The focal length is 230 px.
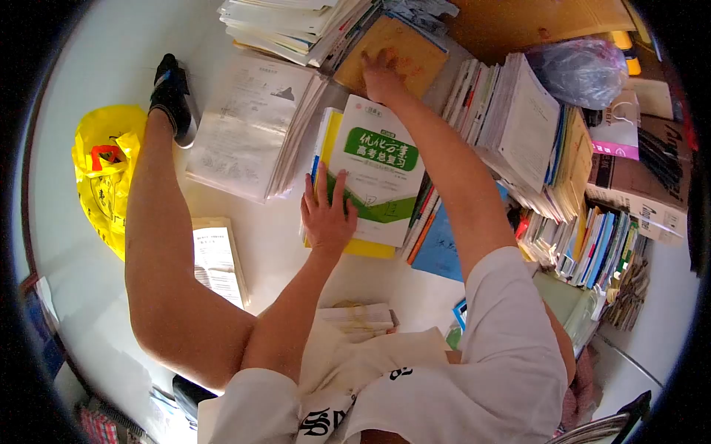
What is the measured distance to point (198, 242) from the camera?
44.8 centimetres

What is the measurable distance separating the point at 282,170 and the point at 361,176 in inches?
6.39

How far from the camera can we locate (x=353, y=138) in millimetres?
448

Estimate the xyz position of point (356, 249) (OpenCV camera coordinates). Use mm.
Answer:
(-9, 63, 498)

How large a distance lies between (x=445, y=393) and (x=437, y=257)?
15.14 inches

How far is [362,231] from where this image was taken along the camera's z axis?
495 millimetres

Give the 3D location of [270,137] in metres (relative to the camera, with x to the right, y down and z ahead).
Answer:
(-0.169, -0.159, 0.386)

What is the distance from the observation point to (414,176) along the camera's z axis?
1.656 feet

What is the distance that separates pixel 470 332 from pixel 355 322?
376 millimetres

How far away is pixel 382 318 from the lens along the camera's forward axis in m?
0.586

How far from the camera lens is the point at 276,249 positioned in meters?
0.525

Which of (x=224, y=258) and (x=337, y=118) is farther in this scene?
(x=224, y=258)

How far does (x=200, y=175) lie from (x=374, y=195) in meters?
0.375

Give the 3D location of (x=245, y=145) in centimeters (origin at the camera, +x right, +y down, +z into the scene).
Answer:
(-22.2, -14.6, 38.1)

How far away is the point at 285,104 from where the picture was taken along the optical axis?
1.234 ft

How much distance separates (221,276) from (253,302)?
0.371 ft

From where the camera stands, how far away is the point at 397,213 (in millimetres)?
508

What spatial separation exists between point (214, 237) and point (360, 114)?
1.417ft

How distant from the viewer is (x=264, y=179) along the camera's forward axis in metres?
0.403
